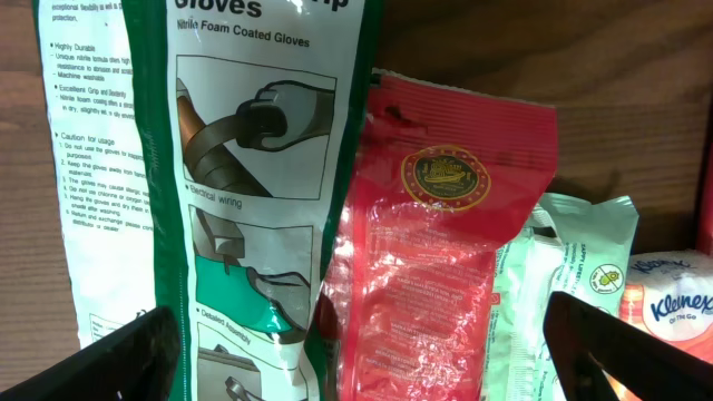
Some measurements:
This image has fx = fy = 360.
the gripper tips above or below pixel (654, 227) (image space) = below
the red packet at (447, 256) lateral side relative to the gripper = right
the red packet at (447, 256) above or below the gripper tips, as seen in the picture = above
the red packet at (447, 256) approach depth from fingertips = 3 centimetres
